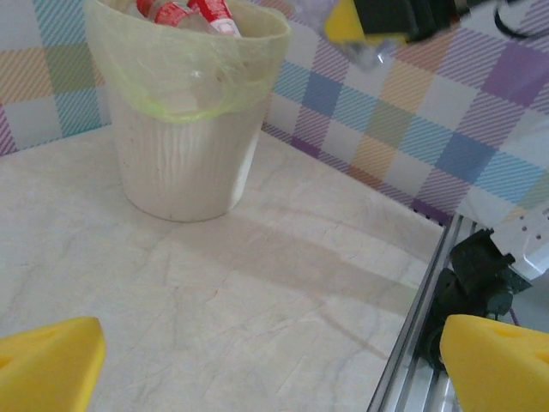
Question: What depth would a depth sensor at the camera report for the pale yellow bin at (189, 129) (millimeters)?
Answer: Around 429 millimetres.

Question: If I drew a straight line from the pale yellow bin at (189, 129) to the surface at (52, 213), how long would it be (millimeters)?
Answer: The distance is about 271 millimetres.

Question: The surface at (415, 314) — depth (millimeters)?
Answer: About 510 millimetres.

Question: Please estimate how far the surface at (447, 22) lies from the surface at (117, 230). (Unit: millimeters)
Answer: I'd say 485 millimetres.

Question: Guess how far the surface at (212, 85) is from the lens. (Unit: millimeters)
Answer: 394 millimetres, roughly.

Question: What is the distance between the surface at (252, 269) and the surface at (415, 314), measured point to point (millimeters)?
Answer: Roughly 258 millimetres in a straight line.

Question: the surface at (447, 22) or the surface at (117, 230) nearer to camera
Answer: The surface at (447, 22), it seems.

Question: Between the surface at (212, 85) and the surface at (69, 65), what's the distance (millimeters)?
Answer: Looks like 414 millimetres.

